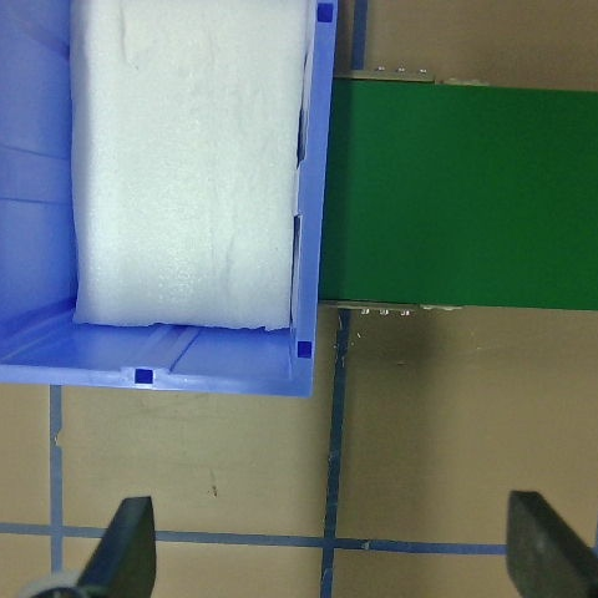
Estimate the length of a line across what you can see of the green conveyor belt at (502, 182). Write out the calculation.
Real size ≈ 14.6 cm
Opposite edges: (497, 305), (506, 89)
Size in pixels = sqrt((506 - 497)^2 + (305 - 89)^2) = 216 px
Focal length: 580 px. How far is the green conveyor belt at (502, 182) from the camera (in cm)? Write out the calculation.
Distance from the camera = focal length * real size / size in pixels = 580 * 14.6 / 216 = 39.2 cm
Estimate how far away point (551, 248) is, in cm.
40.1
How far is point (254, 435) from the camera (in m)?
0.50
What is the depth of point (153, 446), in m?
0.50
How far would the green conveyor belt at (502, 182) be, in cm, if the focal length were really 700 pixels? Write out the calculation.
Distance from the camera = focal length * real size / size in pixels = 700 * 14.6 / 216 = 47.3 cm
